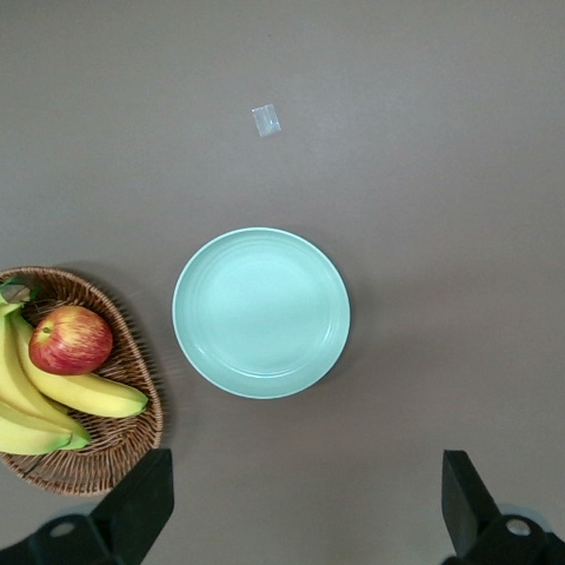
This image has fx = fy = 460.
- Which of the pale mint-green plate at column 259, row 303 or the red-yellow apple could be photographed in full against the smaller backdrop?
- the red-yellow apple
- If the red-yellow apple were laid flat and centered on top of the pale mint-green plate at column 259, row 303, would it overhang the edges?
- no
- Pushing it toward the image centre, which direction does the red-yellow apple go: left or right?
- right
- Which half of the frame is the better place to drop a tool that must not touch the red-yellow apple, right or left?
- right
